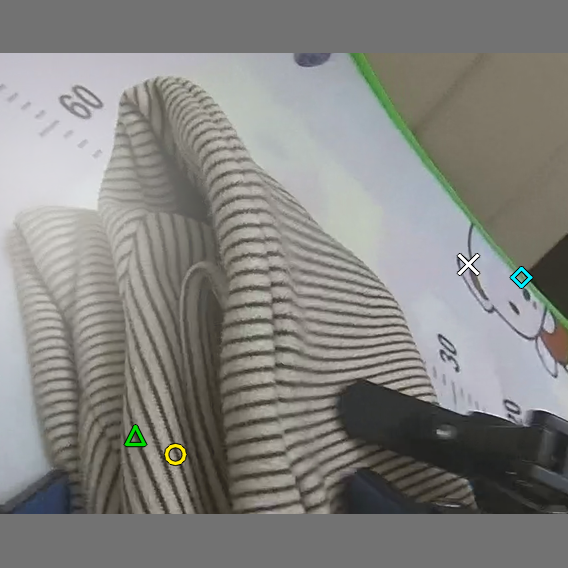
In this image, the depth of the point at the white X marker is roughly 510 millimetres.
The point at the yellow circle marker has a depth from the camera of 113 millimetres.
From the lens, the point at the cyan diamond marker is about 589 millimetres away.
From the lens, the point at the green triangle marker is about 114 millimetres away.
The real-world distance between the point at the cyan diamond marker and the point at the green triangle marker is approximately 587 millimetres.
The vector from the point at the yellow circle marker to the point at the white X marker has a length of 460 millimetres.
